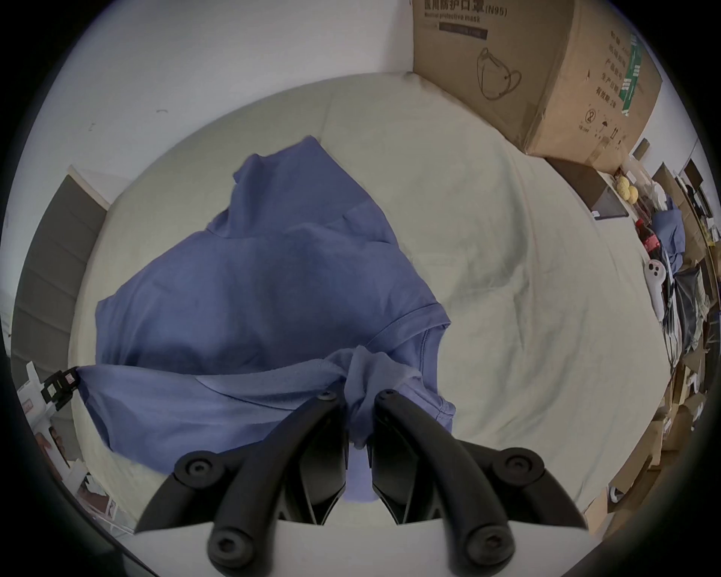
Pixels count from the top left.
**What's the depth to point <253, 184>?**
249 mm.

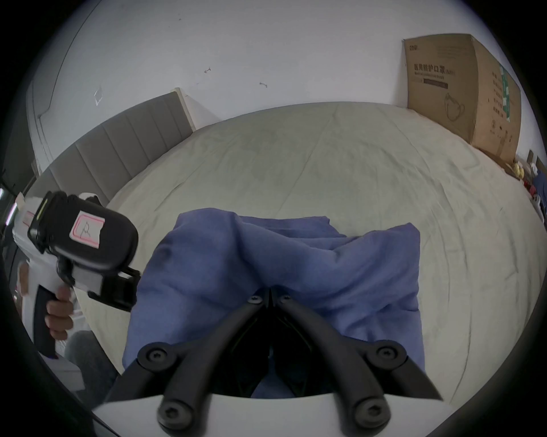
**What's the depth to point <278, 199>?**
203 mm.

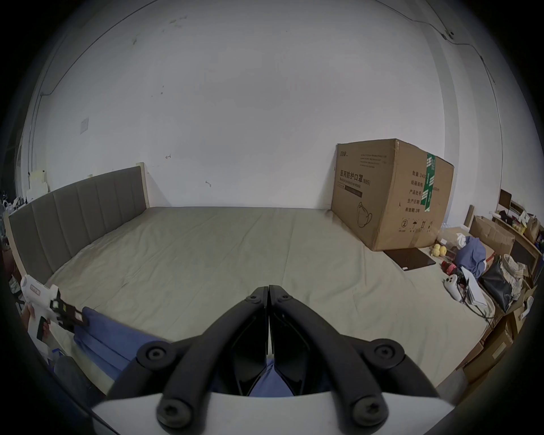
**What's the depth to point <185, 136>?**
962 mm.

